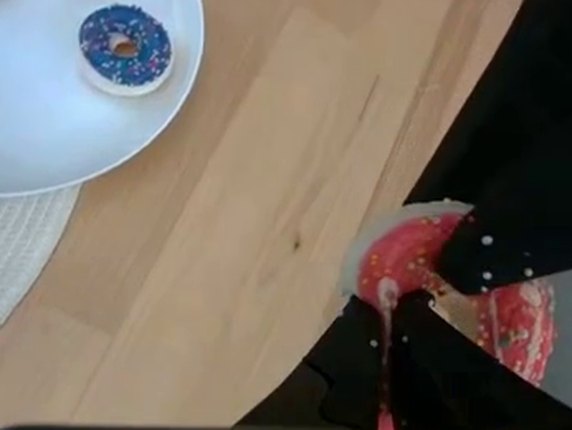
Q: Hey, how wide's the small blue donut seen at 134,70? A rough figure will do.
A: Around 4 cm across.
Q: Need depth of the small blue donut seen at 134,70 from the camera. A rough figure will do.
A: It's 28 cm away.
